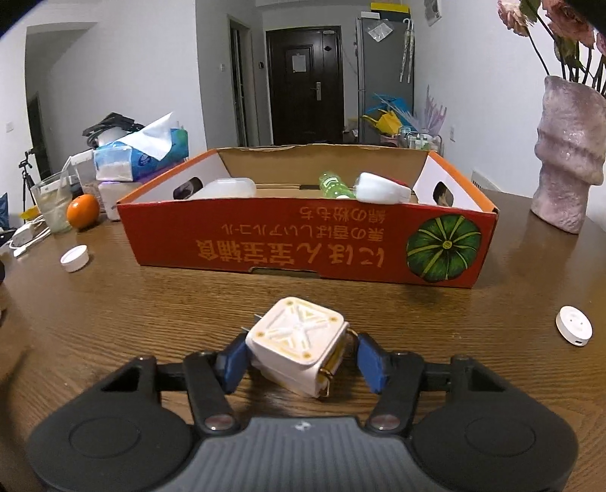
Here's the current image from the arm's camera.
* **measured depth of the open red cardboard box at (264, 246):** 8.4 inches
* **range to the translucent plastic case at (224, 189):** 11.9 inches
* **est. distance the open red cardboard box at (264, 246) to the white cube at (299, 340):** 4.3 inches
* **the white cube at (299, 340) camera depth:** 4.8 inches
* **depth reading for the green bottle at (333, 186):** 12.7 inches
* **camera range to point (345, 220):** 7.4 inches
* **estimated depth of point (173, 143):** 14.4 inches
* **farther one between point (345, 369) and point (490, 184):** point (490, 184)
